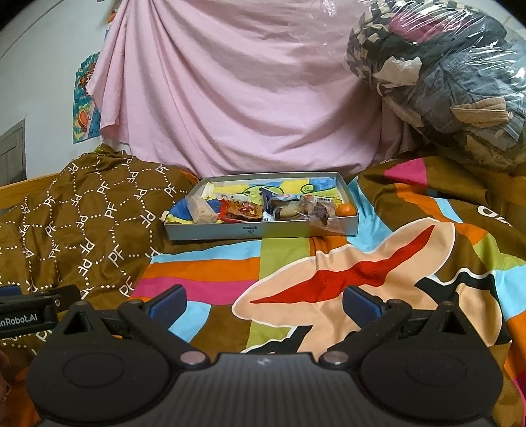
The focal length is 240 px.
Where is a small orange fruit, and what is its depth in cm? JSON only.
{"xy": [346, 209], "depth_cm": 38.2}
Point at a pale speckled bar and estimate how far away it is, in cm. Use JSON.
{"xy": [201, 210], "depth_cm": 42.1}
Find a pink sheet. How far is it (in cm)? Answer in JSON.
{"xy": [237, 99], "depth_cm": 60.6}
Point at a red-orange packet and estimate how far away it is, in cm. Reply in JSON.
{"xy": [242, 210], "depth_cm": 44.0}
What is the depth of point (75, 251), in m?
0.345
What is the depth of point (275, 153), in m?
0.619
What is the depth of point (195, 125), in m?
0.626
